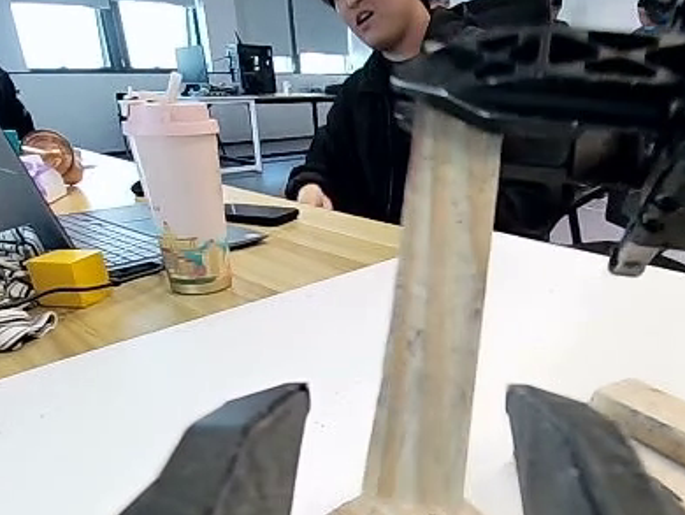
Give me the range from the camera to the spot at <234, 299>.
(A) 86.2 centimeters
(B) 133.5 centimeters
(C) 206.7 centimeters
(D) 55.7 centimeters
D

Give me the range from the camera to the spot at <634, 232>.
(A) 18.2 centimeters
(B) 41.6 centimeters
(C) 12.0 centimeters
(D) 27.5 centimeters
A

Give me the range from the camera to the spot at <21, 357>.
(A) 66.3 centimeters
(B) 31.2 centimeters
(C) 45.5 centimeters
C

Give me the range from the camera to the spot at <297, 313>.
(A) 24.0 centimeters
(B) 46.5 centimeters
B

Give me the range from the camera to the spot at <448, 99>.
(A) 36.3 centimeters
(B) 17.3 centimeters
B

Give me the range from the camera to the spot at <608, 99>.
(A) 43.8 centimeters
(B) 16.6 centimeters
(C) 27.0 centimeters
B

